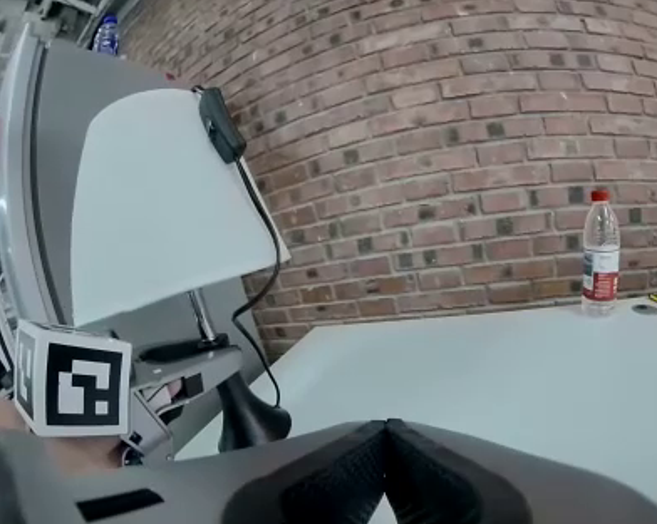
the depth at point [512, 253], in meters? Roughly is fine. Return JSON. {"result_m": 0.51}
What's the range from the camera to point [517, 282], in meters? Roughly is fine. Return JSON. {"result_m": 0.51}
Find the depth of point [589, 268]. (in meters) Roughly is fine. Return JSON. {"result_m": 0.29}
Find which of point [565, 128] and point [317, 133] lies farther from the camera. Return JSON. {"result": "point [317, 133]"}
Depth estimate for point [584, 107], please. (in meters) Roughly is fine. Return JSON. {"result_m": 0.37}
